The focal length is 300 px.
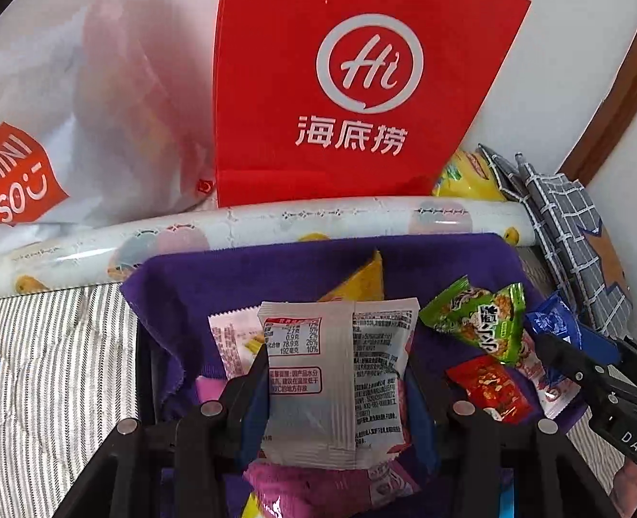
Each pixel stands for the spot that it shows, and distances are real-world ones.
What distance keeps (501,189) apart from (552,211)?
0.305 feet

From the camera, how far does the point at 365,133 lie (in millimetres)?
230

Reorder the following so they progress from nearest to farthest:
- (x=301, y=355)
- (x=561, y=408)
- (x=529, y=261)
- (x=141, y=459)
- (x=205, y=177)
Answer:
(x=141, y=459) < (x=301, y=355) < (x=561, y=408) < (x=205, y=177) < (x=529, y=261)

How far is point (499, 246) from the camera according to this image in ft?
0.880

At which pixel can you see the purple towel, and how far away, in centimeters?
[255, 279], 20.7 centimeters

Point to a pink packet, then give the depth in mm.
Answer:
(322, 491), 100 mm

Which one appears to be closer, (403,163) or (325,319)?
(325,319)

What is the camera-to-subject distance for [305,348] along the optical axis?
0.099m

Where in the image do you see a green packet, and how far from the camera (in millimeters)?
[481,323], 191 millimeters

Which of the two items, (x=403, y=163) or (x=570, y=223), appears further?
(x=570, y=223)

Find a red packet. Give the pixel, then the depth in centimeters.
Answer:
[491, 388], 16.9 centimeters

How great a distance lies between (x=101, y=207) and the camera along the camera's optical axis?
175mm

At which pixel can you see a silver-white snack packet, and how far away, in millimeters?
(337,376), 95 millimeters

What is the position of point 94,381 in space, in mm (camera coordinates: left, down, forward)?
(159, 81, 149)

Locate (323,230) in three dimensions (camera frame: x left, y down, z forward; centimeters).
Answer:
(-0.4, -2.1, 22.2)

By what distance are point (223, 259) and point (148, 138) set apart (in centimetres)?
11.4

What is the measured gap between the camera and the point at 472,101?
211 millimetres

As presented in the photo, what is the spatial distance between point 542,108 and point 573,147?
0.188 m

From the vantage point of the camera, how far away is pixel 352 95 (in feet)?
0.659

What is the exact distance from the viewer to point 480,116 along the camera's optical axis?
353mm

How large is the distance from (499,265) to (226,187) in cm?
27.5

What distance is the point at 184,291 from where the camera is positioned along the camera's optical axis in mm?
188

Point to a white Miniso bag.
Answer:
[29,135]
